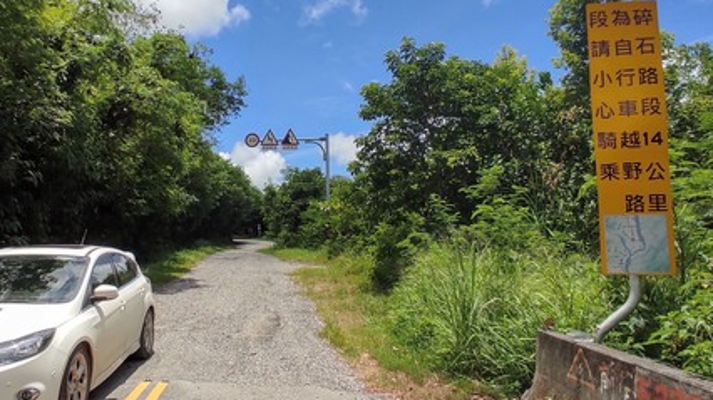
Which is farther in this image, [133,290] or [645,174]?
[133,290]

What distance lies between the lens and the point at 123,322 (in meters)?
6.13

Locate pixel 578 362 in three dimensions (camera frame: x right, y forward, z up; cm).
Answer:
(181, 534, -136)

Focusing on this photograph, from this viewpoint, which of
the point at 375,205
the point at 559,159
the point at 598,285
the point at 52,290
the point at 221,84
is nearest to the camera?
the point at 52,290

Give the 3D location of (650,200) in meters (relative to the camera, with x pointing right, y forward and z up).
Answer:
(2.40, 5.38, 0.01)

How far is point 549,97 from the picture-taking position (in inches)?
534

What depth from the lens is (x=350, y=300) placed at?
521 inches

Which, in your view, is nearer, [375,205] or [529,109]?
[529,109]

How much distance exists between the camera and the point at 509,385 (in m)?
6.40

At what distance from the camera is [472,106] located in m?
13.4

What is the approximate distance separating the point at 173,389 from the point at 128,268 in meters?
1.99

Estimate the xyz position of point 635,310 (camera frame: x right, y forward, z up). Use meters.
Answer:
(2.39, 5.66, -0.96)

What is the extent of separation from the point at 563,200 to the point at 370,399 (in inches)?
227

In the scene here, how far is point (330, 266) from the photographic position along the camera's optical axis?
2317cm

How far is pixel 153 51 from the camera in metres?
17.6

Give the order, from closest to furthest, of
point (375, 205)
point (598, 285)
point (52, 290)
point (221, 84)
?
1. point (52, 290)
2. point (598, 285)
3. point (375, 205)
4. point (221, 84)

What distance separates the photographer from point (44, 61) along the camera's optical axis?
9025 millimetres

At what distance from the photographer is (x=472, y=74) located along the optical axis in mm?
13769

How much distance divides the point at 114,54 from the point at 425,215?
8.34 m

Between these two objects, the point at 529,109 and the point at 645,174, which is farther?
the point at 529,109

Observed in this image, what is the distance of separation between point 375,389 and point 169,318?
16.6ft

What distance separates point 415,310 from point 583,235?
9.35ft

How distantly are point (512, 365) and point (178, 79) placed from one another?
62.9 feet
